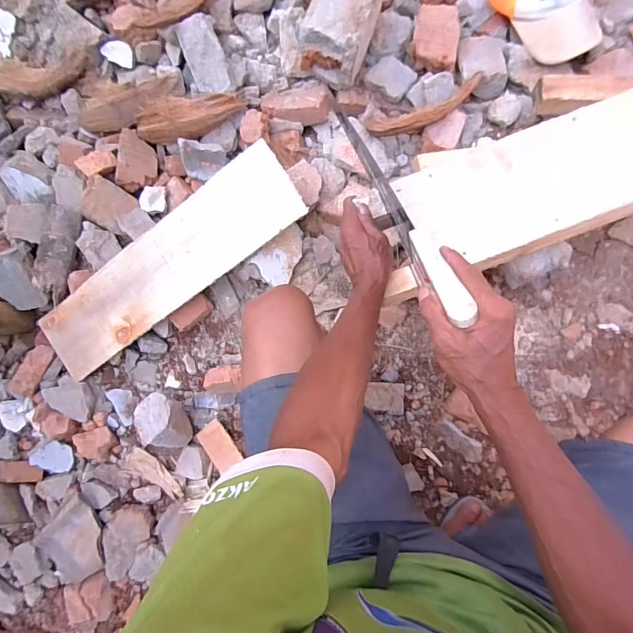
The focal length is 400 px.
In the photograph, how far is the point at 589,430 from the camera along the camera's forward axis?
68.9cm

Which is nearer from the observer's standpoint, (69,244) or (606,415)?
(606,415)

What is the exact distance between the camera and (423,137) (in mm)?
792

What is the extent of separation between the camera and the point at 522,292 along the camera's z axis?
0.730 metres

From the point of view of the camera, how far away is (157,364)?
0.830 meters

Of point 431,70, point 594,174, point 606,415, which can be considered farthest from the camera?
point 431,70

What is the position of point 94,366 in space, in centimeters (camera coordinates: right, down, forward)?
(-44.9, 10.2, 81.8)

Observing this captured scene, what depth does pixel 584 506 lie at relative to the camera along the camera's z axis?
327mm

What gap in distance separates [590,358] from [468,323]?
491mm

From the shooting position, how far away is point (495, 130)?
2.585ft

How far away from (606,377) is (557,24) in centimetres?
63.6

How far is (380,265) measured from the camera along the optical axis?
0.519 meters

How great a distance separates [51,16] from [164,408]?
844 mm

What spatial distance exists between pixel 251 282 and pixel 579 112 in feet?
2.005

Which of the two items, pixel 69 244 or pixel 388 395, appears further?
pixel 69 244

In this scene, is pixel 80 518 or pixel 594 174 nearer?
pixel 594 174

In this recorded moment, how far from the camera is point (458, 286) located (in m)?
0.372

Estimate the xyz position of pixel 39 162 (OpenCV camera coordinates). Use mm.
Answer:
(-582, -323, 858)

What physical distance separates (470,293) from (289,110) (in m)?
0.636

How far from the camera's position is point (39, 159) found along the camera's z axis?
0.860m

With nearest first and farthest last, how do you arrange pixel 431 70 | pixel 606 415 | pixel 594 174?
1. pixel 594 174
2. pixel 606 415
3. pixel 431 70

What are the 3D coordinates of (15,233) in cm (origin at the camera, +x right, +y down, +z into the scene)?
(-61.8, -17.0, 83.8)

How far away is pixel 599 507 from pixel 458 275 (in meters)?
0.228
